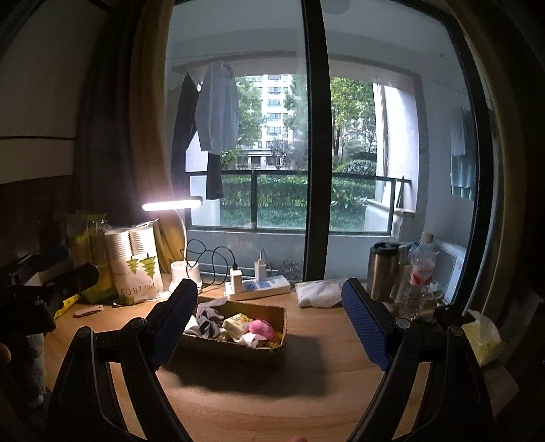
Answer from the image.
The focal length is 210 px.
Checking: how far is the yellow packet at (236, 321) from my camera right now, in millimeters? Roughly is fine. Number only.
383

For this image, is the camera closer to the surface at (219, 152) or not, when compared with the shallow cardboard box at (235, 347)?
Nope.

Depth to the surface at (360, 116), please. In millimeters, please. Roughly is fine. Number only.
716

